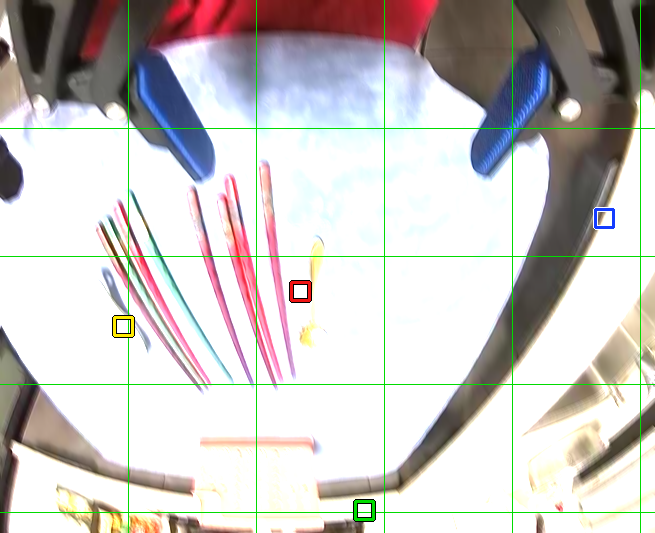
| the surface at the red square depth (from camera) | 28.0 cm. |
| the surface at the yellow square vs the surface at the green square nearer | The surface at the yellow square. |
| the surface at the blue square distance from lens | 22.2 cm. |
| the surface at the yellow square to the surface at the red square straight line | 19.3 cm. |
